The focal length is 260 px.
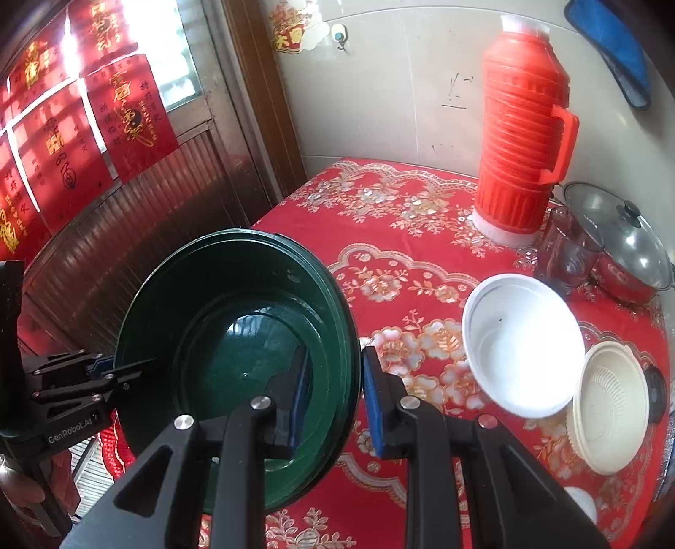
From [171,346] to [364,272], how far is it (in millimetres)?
255

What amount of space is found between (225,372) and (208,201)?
567mm

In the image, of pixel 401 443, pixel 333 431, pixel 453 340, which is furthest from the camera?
pixel 453 340

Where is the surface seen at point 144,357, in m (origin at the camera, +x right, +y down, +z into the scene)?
(-0.145, 0.055, 0.154)

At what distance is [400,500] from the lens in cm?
16.7

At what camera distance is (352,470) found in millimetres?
195

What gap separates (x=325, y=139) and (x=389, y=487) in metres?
0.752

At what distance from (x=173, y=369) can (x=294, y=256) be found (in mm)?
137

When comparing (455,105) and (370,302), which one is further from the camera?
(455,105)

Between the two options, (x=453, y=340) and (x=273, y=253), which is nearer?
(x=273, y=253)

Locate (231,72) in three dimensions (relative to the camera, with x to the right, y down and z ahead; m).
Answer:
(-0.266, -0.547, 0.459)

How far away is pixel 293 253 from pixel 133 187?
53.0cm

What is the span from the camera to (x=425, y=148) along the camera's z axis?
0.507 metres

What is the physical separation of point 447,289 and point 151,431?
1.112 feet

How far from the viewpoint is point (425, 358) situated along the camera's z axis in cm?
25.6

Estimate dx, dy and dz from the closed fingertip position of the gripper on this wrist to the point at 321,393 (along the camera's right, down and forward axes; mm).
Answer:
(-10, 31, 23)

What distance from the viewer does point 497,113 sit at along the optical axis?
0.731 feet

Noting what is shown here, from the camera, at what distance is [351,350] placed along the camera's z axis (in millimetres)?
109

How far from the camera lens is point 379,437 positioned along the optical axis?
6.9 cm

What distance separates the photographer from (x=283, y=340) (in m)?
0.173

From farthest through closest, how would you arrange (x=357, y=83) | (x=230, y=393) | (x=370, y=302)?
(x=357, y=83)
(x=370, y=302)
(x=230, y=393)

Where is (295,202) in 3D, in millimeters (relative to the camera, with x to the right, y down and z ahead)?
(-82, -172, 515)

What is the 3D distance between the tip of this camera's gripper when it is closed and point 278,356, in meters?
0.059

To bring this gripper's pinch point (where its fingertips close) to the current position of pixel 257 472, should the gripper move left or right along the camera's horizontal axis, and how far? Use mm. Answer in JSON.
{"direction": "left", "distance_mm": 21}

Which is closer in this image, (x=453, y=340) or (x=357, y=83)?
(x=453, y=340)

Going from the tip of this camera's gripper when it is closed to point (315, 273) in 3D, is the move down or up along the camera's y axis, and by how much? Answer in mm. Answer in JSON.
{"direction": "up", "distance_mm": 43}

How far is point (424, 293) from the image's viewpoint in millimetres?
311
